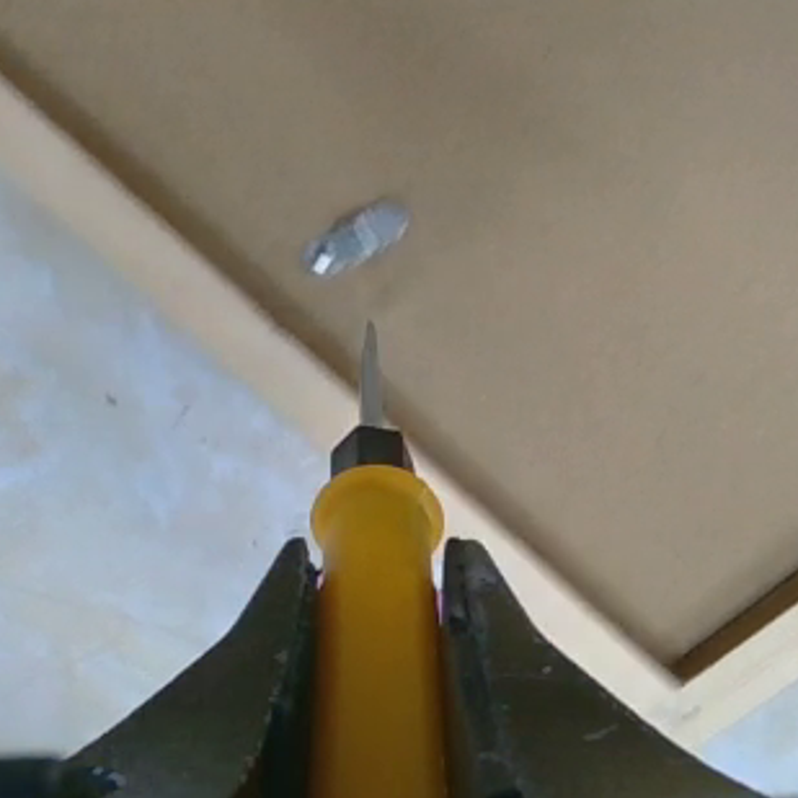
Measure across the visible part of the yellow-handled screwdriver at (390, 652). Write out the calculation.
True size ≈ 1.3 cm
Endpoints: (316, 652), (440, 652)
Apparent size = 440 - 316 = 124 px
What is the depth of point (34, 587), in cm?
27.6
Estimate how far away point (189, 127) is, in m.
0.217
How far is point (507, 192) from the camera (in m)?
0.214
